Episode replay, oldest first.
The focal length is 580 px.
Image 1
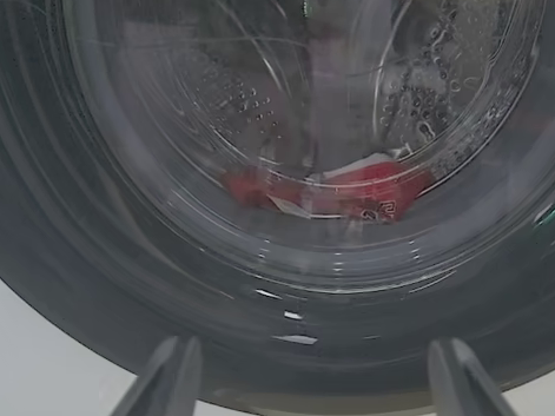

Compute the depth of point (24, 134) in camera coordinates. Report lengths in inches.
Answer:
About 13.0 inches.
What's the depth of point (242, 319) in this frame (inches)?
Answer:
Close to 14.8 inches.
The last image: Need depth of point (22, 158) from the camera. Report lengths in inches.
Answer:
Approximately 13.1 inches.
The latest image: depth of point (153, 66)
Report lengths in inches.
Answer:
Approximately 14.2 inches.
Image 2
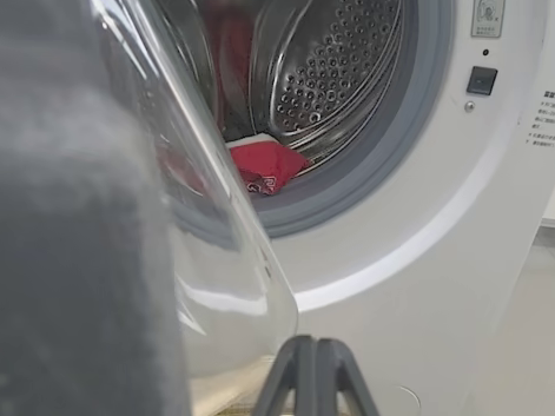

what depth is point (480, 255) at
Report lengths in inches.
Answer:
Close to 20.0 inches.
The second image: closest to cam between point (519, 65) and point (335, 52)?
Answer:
That's point (519, 65).
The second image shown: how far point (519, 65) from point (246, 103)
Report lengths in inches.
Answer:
It comes to 8.9 inches.
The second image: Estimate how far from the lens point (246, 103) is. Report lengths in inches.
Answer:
20.7 inches or so.
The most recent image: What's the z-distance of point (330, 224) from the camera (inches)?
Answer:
Approximately 20.0 inches.
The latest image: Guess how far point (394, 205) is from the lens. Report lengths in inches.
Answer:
It's about 19.7 inches away.
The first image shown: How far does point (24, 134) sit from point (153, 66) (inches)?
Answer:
Somewhere around 3.3 inches.
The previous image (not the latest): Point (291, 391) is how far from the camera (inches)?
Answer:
14.9 inches from the camera.
